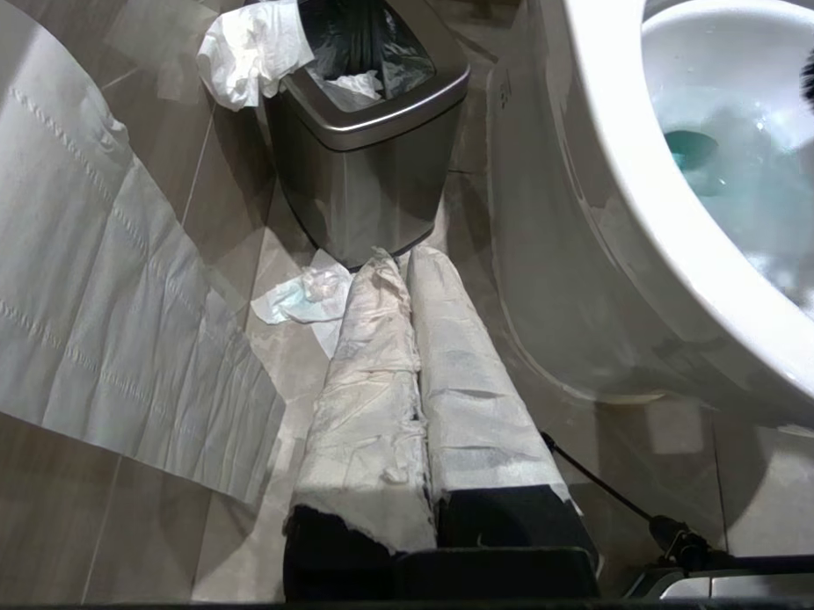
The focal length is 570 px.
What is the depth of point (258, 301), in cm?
82.2
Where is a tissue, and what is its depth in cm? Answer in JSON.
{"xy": [253, 46], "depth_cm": 58.0}
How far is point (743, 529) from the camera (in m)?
0.71
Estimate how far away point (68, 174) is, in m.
0.18
